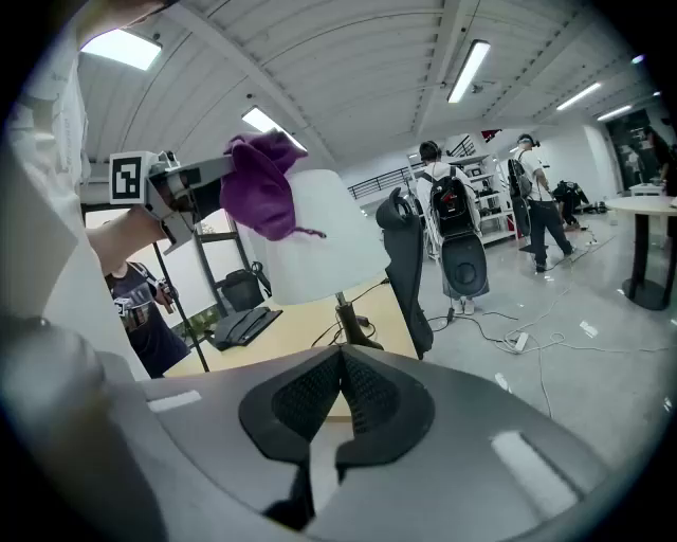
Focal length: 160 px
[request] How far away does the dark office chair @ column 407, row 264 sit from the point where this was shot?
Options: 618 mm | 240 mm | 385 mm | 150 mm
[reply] 618 mm
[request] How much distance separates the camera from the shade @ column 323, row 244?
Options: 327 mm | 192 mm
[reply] 192 mm
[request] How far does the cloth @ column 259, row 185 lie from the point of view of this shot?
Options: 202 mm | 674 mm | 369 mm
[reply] 202 mm
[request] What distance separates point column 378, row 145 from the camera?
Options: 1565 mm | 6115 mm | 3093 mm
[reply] 3093 mm
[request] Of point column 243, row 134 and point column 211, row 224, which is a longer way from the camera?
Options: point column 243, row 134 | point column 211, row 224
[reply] point column 211, row 224
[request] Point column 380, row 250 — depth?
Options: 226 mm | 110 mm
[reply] 226 mm
